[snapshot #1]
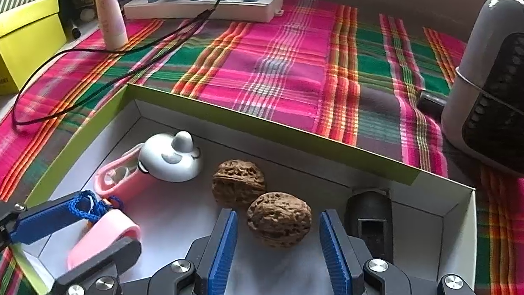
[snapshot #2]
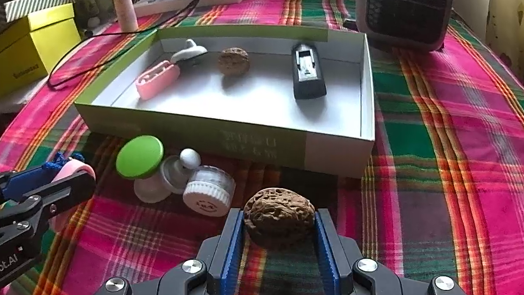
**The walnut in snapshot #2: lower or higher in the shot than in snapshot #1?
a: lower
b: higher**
b: higher

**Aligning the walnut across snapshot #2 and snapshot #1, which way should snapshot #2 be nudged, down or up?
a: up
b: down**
b: down

